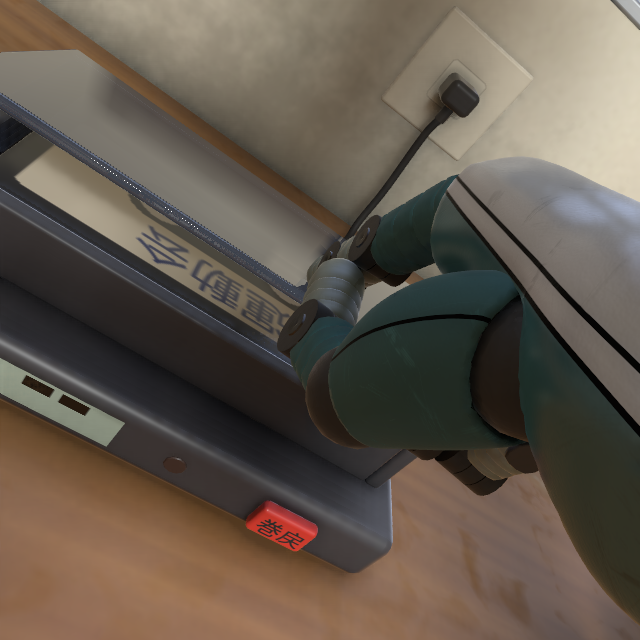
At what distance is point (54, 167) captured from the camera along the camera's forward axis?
242 mm

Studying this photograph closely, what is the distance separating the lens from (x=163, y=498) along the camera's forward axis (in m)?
0.239

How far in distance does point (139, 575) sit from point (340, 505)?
83 millimetres

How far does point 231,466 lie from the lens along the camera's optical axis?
0.768ft

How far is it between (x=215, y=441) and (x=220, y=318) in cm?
4.8

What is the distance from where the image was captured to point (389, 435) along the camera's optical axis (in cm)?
10.9

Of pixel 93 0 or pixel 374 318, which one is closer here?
pixel 374 318

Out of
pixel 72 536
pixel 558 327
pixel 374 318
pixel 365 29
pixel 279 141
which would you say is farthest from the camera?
pixel 279 141

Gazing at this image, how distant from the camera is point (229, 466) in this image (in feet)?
0.768

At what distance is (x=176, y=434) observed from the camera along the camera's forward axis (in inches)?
8.92

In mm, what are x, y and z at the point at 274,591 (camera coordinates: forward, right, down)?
(243, -18, 108)

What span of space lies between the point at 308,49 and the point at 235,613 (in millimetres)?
395

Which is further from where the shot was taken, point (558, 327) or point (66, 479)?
point (66, 479)

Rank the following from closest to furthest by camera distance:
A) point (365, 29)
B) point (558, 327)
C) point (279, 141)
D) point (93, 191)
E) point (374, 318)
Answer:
1. point (558, 327)
2. point (374, 318)
3. point (93, 191)
4. point (365, 29)
5. point (279, 141)

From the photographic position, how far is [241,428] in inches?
9.73

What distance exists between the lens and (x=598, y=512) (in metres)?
0.066

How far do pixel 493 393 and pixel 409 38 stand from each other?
431mm

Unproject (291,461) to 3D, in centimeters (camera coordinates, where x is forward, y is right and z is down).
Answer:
(25.3, -1.2, 5.8)

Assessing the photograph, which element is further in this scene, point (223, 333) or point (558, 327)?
point (223, 333)

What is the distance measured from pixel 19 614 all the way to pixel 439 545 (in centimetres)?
21.2

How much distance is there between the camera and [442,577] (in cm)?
31.0

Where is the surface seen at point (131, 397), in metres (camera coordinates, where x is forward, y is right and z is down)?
(0.223, -0.069, 0.028)

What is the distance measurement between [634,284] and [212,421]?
0.630ft
